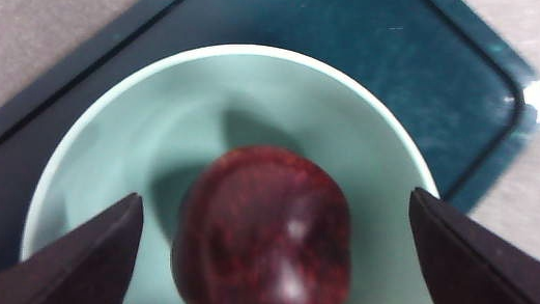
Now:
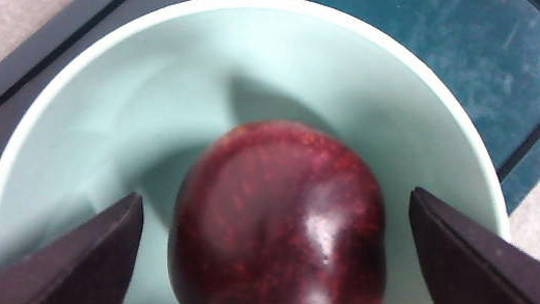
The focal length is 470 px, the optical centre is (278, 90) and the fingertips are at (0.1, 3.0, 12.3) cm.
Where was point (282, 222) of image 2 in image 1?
[269, 226]
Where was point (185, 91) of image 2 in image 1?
[188, 121]
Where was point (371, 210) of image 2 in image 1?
[339, 218]
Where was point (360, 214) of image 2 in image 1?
[330, 221]
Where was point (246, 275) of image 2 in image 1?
[239, 268]
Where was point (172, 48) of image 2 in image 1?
[179, 86]
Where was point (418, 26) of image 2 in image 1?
[381, 69]
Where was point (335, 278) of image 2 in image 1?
[310, 272]
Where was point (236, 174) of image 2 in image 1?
[233, 188]
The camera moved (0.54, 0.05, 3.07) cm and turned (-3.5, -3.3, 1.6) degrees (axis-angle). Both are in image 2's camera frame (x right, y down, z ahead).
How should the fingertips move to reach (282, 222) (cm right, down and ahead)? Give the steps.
In image 1: (269, 226)
Lens distortion: small
Without the rotation = (269, 226) rotated by (3.5, 3.3, -1.6) degrees = (299, 195)
Parallax in y = 195 - 222 = -27 px
Pixels from centre = 195 - 90 = 105 px
Depth = (focal length * move down - pixels from centre * move ahead) / parallax = (470 * 0.05 - 105 * 3.07) / (-27) = (23.5 - 322.35) / (-27) = -298.85 / (-27) = 11.1 cm
Right of the camera = (x - centre x) * depth / focal length = (282 - 278) * 11.1 / 470 = 0.1 cm
Down from the camera = (y - centre y) * depth / focal length = (222 - 90) * 11.1 / 470 = 3.1 cm
Offset = (right, down, depth) - fingertips = (0.1, 3.1, 11.1) - (0.1, 3.0, 12.3) = (0.0, 0.1, -1.2) cm
Between the fingers? yes
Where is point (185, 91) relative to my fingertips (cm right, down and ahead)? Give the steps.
In image 1: (188, 121)
Lens distortion: small
Without the rotation = (188, 121) rotated by (3.5, 3.3, -1.6) degrees = (216, 94)
Parallax in x = 216 - 185 = 31 px
Pixels from centre = 216 - 278 = -62 px
Depth = (focal length * move right - pixels from centre * move ahead) / parallax = (470 * 0.54 - (-62) * 3.07) / 31 = (253.8 - (-190.34)) / 31 = 444.14 / 31 = 14.3 cm
Right of the camera = (x - centre x) * depth / focal length = (185 - 278) * 14.3 / 470 = -2.8 cm
Down from the camera = (y - centre y) * depth / focal length = (91 - 90) * 14.3 / 470 = 0.0 cm
Offset = (right, down, depth) - fingertips = (-2.8, 0.0, 14.3) - (0.1, 3.0, 12.3) = (-2.9, -3.0, 2.0) cm
Between the fingers? no
